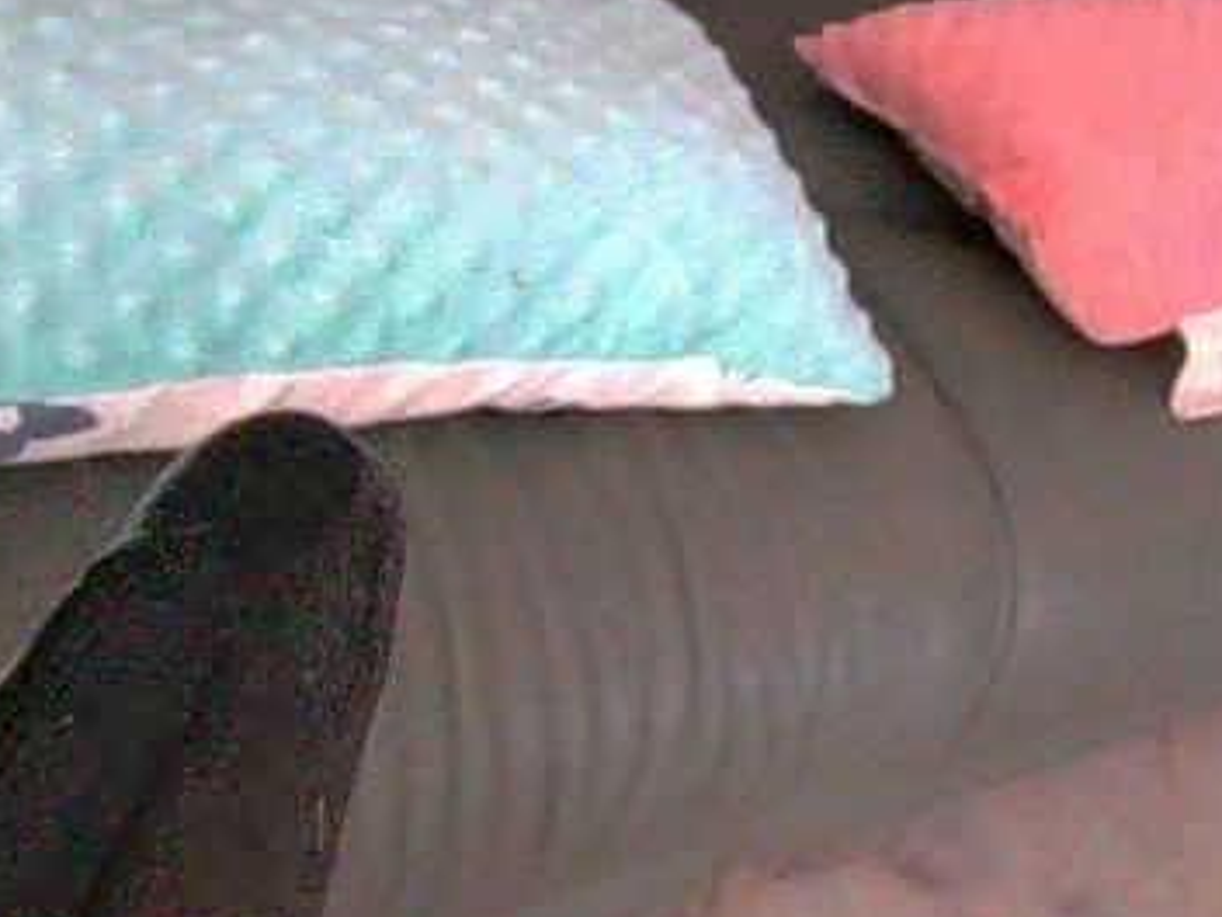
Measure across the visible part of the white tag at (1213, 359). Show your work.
True size ~ 4.8 cm
Edge pixels: (1208, 418), (1219, 310)
Size in pixels = sqrt((1219 - 1208)**2 + (418 - 310)**2) = 109 px
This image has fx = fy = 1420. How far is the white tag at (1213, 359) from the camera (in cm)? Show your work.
Distance from the camera = focal length * true size / size in pixels = 1420 * 4.8 / 109 = 62.5 cm
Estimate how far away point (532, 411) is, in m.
0.485
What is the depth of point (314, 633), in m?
0.082
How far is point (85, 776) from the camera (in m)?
0.062
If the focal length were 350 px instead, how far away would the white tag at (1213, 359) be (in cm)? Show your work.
Distance from the camera = focal length * true size / size in pixels = 350 * 4.8 / 109 = 15.4 cm
